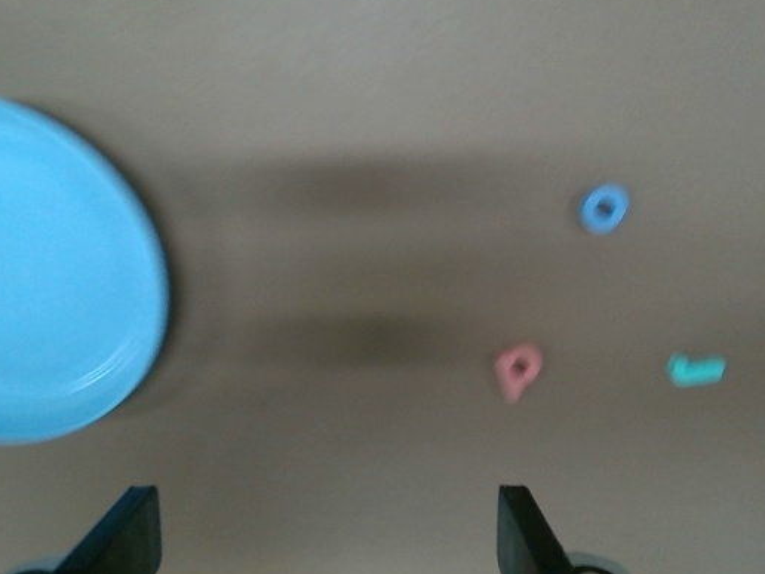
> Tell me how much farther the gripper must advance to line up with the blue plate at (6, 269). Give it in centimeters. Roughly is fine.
about 17 centimeters
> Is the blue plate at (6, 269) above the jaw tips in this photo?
yes
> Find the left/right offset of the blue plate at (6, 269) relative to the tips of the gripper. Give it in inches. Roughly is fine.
left 8 inches
